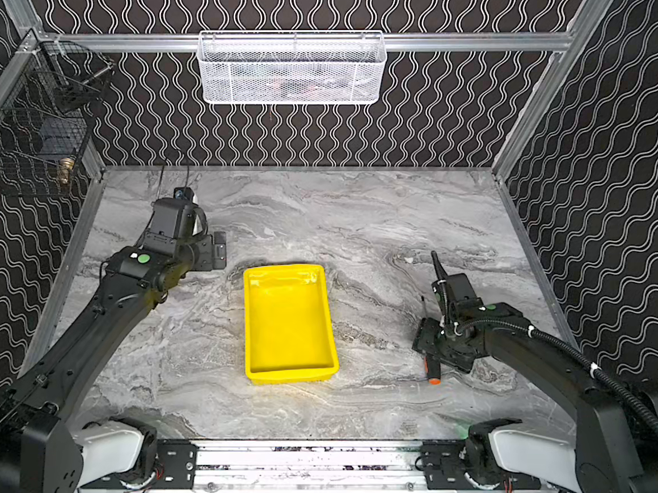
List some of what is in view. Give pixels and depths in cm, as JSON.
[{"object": "aluminium corner frame post", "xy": [539, 106], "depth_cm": 106.7}, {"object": "aluminium linear base rail", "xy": [222, 468], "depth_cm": 76.8}]
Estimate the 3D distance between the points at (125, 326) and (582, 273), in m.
0.949
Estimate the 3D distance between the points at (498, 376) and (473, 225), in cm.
39.6
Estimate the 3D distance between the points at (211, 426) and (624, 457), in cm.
63.0
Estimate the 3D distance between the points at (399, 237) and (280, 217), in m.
0.310
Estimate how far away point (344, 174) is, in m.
1.223
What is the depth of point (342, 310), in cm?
95.7
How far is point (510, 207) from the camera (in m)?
1.204
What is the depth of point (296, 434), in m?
0.798
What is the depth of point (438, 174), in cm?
122.3
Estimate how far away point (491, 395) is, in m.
0.843
